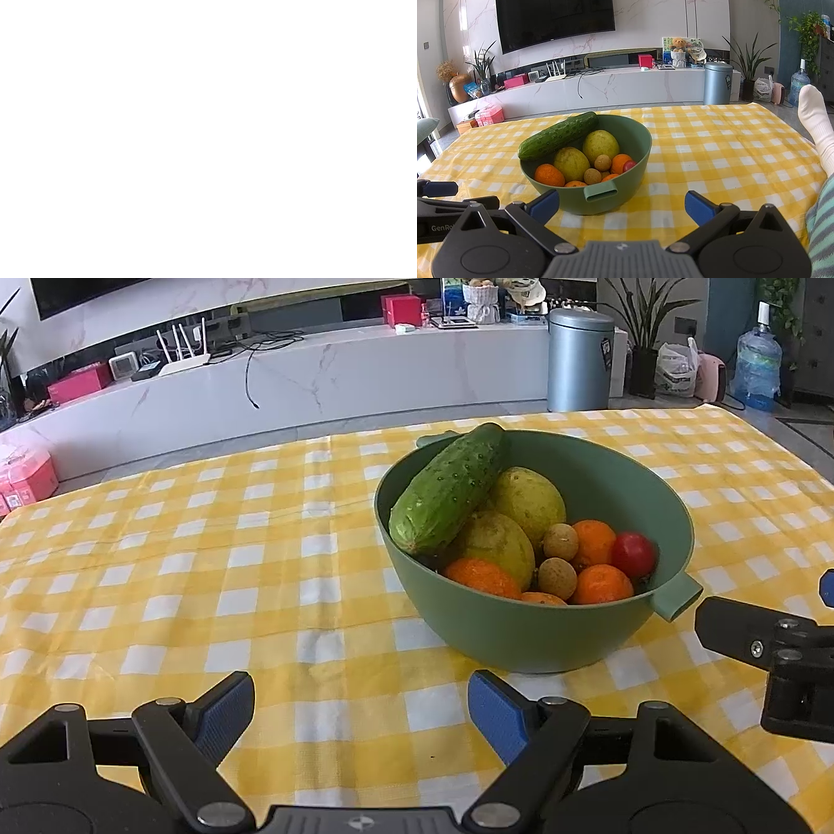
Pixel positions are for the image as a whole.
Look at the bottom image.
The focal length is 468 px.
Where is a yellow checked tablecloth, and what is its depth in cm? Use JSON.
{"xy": [171, 576], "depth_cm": 36.9}
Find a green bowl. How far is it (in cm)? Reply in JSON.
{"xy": [540, 639], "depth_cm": 20.5}
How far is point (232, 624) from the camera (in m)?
0.316
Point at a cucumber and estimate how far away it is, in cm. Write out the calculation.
Location: (450, 489)
Endpoints: (423, 467), (476, 509)
Size in pixels = sqrt((476 - 423)^2 + (509 - 467)^2) = 68 px
Physical size ≈ 3.7 cm
Depth = focal length * physical size / size in pixels = 468 * 3.7 / 68 = 25.5 cm
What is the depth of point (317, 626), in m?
0.307
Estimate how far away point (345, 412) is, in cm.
166.6
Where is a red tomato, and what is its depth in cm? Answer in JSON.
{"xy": [634, 555], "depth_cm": 25.9}
